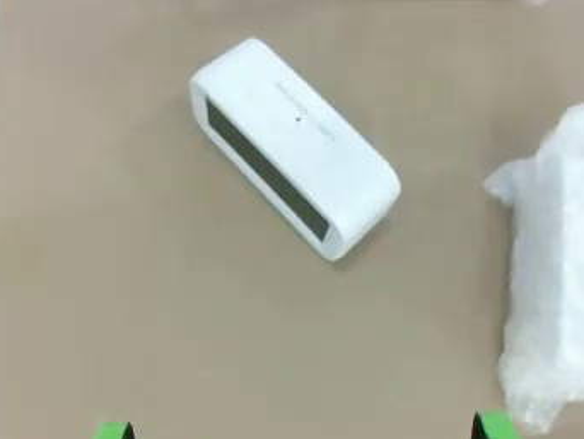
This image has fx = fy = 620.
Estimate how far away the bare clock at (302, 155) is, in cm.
36.4
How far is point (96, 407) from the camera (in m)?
0.371
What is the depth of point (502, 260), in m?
0.405
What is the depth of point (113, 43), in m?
0.432
